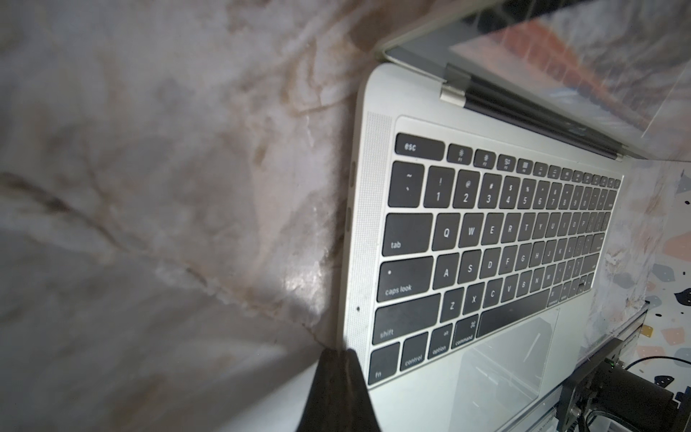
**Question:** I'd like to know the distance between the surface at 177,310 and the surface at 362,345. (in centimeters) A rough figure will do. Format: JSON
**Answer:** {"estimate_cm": 7}

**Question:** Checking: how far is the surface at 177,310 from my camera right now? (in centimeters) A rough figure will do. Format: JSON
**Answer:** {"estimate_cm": 7}

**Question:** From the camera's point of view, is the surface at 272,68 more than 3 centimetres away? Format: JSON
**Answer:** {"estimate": true}

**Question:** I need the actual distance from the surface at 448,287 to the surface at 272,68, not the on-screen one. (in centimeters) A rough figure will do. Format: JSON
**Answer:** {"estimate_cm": 12}

